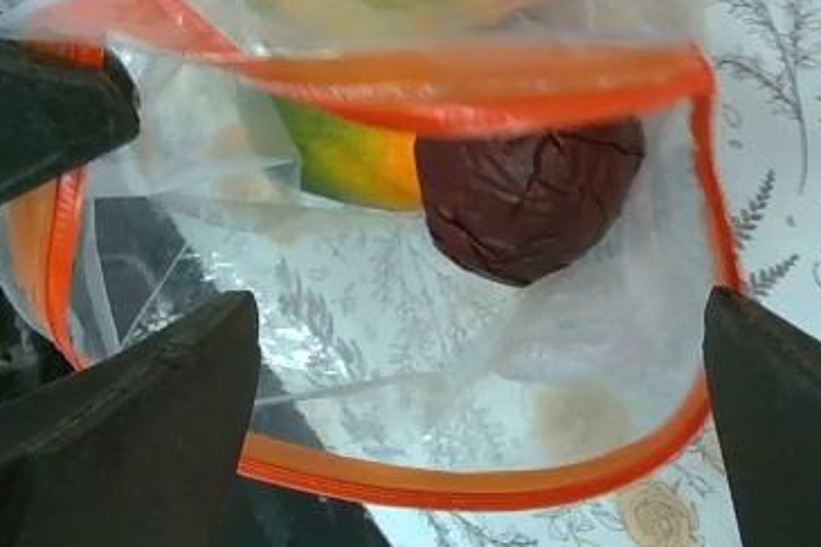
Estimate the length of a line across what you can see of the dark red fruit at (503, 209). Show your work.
Physical size ≈ 5.7 cm
Edge pixels: (426, 216), (624, 199)
Size in pixels = √((624 - 426)² + (216 - 199)²) = 199 px
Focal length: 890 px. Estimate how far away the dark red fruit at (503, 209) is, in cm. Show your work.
Distance from the camera = focal length · physical size / size in pixels = 890 · 5.7 / 199 = 25.5 cm
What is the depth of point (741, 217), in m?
0.292
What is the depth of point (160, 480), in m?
0.104
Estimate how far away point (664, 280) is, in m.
0.308
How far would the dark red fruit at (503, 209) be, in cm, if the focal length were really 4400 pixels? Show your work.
Distance from the camera = focal length · physical size / size in pixels = 4400 · 5.7 / 199 = 126.0 cm
